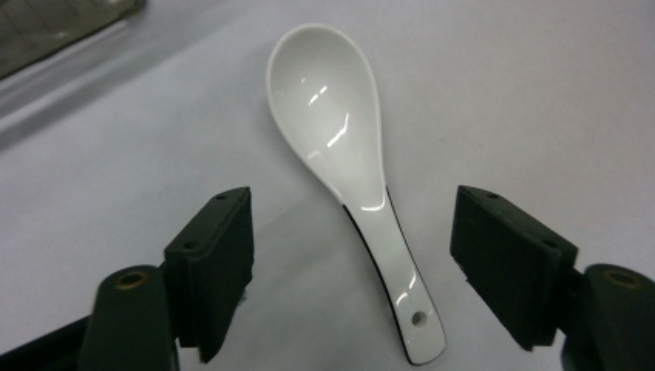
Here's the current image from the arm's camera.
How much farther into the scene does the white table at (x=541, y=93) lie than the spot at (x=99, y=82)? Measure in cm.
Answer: 2.3 cm.
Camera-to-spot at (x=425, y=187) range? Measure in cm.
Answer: 14.4 cm.
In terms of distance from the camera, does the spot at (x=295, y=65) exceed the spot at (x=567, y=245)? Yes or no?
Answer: Yes.
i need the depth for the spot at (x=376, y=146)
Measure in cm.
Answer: 14.3 cm.
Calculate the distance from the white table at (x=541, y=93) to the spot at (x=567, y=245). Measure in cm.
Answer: 11.8 cm.
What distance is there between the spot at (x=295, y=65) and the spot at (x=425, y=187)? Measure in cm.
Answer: 7.3 cm.
